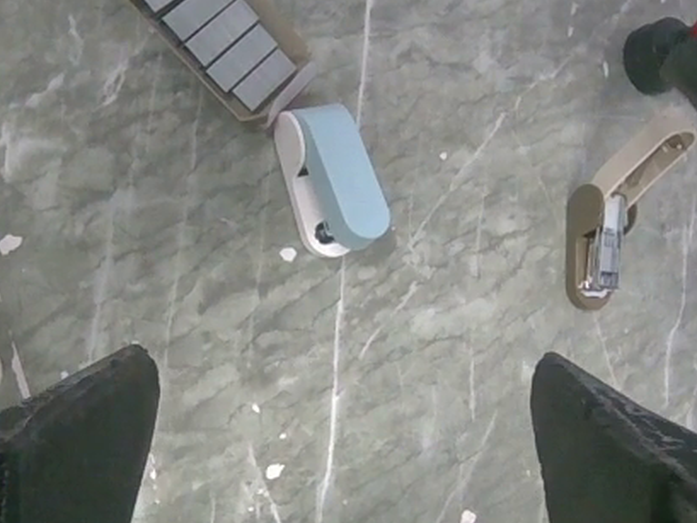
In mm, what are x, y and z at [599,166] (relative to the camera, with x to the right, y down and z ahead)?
(143, -54, 417)

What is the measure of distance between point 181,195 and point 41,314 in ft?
0.24

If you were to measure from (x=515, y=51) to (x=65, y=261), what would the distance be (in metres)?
0.25

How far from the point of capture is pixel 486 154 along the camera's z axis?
0.38 metres

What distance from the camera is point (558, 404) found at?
0.408 feet

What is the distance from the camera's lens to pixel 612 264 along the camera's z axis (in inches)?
15.58

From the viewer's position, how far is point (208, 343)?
0.31 metres

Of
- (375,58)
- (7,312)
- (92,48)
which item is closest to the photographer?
(7,312)

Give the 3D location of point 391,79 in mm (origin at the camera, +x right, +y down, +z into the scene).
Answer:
(21, -89, 360)

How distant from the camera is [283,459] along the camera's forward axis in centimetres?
32.2

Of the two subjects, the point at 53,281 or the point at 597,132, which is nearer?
the point at 53,281

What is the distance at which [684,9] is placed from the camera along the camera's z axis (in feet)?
1.51

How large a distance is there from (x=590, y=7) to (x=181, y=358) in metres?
0.30

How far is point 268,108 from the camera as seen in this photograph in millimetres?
323

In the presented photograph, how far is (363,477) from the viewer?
33.8 centimetres

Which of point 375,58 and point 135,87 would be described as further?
point 375,58

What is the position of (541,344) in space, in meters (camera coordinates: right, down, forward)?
(0.103, 0.045, 0.389)

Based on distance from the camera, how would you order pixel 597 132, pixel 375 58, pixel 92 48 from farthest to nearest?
pixel 597 132, pixel 375 58, pixel 92 48

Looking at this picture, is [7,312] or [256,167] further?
[256,167]

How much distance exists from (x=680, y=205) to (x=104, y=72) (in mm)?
337

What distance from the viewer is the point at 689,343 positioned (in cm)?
44.0

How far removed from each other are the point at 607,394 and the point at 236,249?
8.92 inches

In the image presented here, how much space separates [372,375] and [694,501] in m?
0.27
